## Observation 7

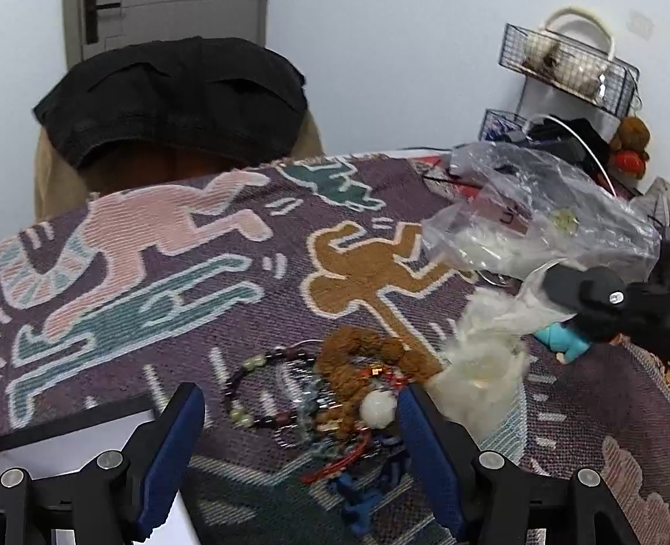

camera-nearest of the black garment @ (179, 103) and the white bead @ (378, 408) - the white bead
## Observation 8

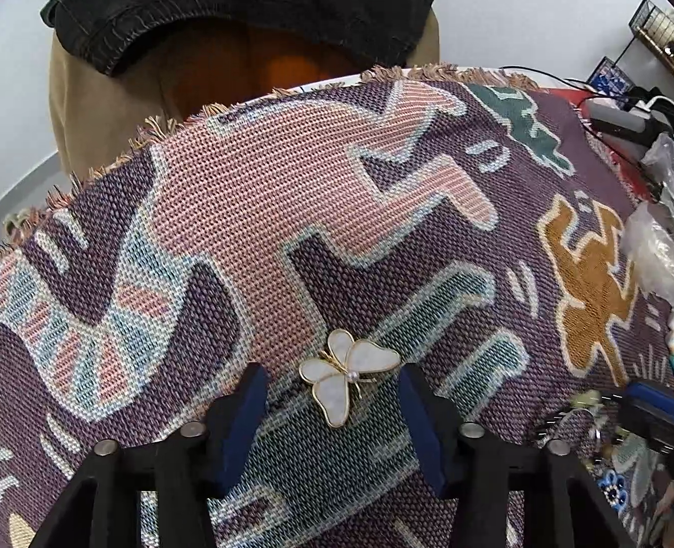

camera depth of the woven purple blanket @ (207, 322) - 125 millimetres
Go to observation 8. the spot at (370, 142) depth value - 167 millimetres
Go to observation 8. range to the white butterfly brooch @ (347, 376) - 124 millimetres
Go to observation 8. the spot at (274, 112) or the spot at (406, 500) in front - the spot at (406, 500)
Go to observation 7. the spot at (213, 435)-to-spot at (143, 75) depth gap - 258 millimetres
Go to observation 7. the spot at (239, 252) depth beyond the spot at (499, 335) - 166 millimetres
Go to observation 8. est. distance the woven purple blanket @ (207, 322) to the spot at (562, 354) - 194 millimetres
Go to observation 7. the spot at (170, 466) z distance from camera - 75 millimetres
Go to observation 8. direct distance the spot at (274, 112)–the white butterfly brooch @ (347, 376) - 131 millimetres
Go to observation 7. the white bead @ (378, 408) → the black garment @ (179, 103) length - 557 millimetres
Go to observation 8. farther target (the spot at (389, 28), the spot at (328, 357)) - the spot at (389, 28)
